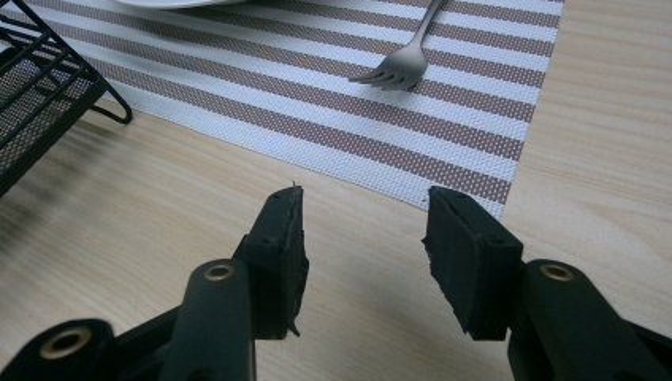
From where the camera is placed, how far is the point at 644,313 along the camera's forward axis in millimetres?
117

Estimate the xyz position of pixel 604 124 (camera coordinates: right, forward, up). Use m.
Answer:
(0.121, 0.153, 0.029)

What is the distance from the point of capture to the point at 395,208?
14.9 centimetres

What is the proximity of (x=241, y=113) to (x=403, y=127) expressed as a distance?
0.09m

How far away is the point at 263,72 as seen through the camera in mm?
201

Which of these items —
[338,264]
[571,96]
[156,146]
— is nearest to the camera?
[338,264]

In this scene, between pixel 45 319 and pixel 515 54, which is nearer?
pixel 45 319

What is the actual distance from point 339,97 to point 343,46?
40 mm

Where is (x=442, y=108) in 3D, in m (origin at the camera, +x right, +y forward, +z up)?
(0.053, 0.170, 0.040)

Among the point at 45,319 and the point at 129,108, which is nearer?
the point at 45,319

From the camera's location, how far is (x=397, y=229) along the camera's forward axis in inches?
5.68

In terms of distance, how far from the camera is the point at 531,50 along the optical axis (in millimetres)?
180

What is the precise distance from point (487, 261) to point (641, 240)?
0.10m

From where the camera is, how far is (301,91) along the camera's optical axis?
18.9cm

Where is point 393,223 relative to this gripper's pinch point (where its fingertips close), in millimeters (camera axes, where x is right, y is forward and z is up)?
(16, 33, -7)

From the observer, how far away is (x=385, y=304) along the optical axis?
0.429 ft

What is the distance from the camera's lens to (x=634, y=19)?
180 millimetres

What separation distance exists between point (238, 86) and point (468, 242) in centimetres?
16.7

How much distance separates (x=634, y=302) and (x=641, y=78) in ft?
0.36

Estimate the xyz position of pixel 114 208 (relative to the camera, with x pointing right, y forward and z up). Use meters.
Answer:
(-0.110, 0.170, -0.009)

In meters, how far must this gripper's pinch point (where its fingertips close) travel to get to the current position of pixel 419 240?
0.04

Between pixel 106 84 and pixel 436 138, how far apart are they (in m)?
0.17

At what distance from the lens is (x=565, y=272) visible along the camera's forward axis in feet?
0.21

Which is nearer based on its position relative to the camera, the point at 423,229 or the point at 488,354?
the point at 488,354

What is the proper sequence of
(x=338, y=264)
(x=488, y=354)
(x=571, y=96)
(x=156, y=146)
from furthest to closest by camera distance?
1. (x=156, y=146)
2. (x=571, y=96)
3. (x=338, y=264)
4. (x=488, y=354)

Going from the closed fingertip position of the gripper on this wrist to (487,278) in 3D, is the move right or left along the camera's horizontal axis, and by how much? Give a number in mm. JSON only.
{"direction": "right", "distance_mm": 21}

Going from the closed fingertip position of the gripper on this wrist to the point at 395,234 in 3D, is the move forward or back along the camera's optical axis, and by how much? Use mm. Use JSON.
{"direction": "forward", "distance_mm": 31}
